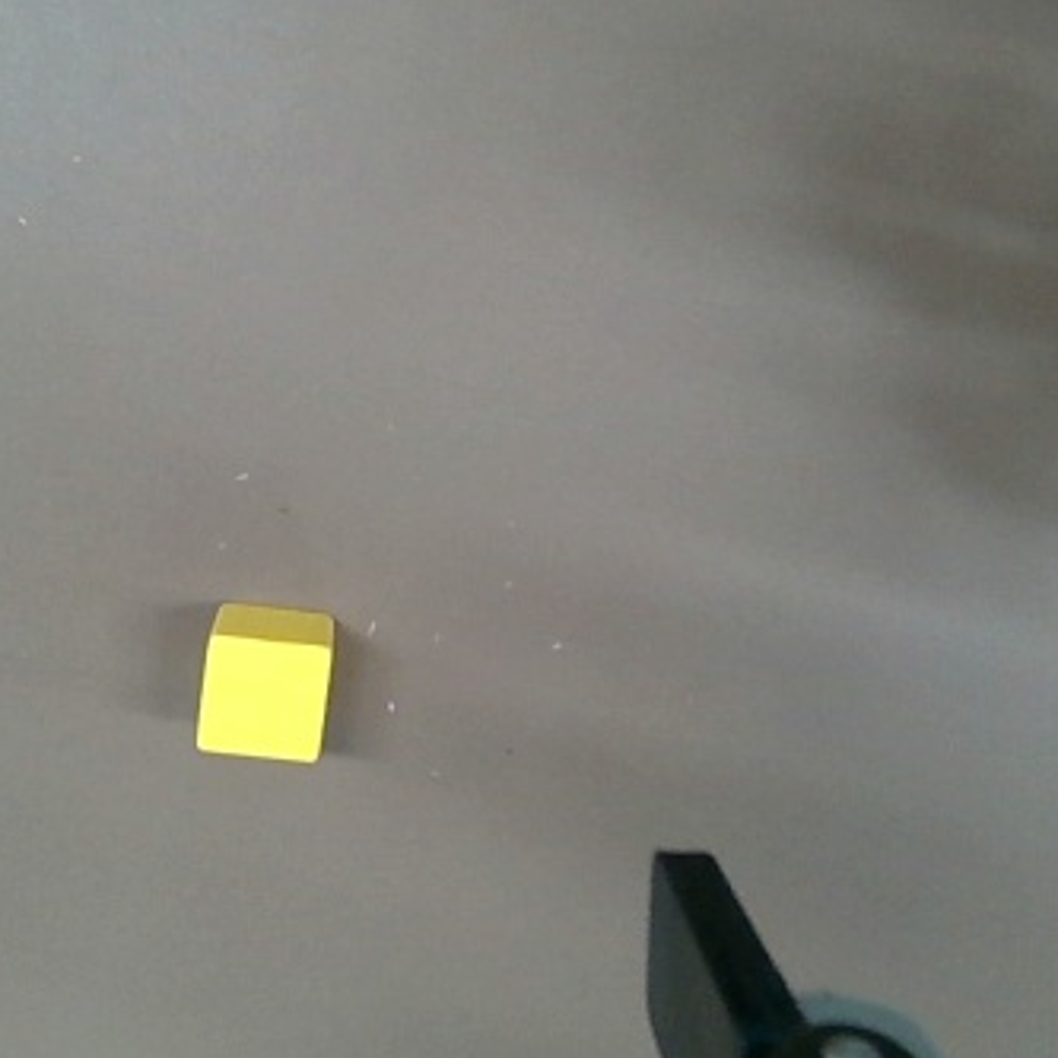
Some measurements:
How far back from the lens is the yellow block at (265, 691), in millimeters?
Looks like 496 mm.
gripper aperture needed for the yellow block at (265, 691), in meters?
It measures about 0.051 m.
